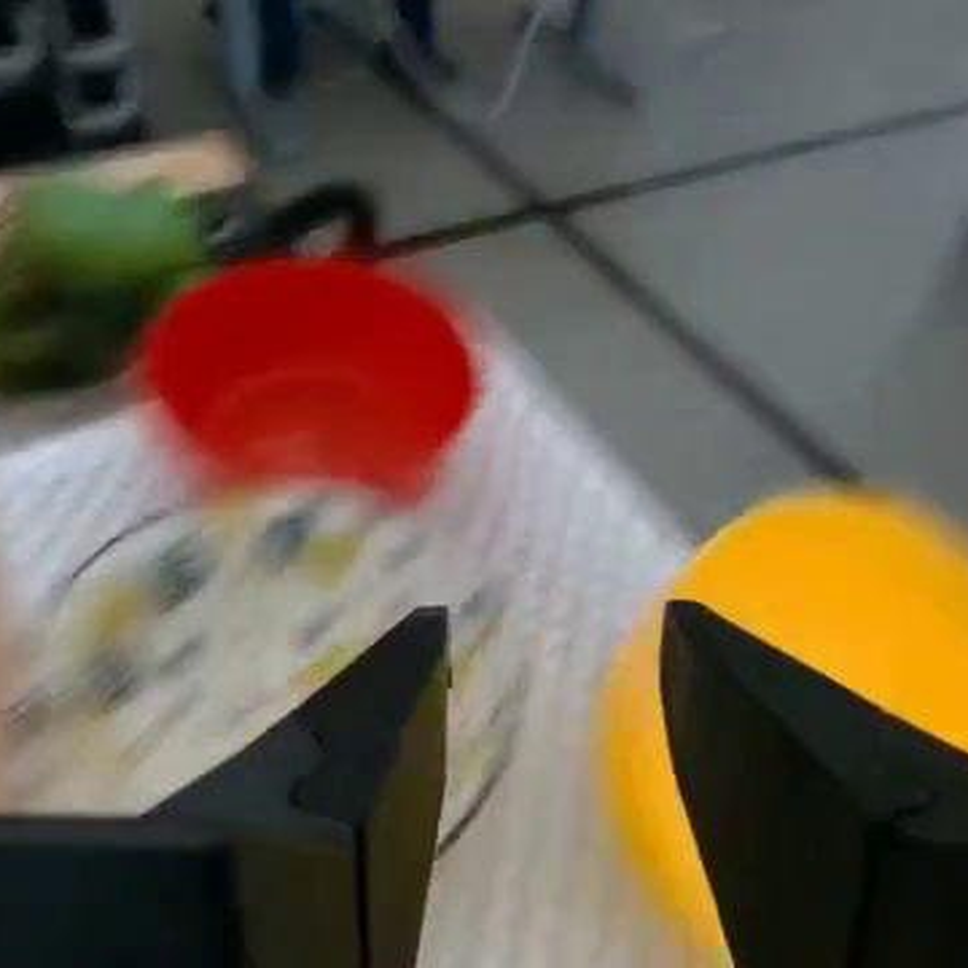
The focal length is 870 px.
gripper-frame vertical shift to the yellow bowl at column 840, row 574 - Down by 0.048 m
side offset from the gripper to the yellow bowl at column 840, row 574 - Right by 0.091 m
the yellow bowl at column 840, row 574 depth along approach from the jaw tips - 0.117 m
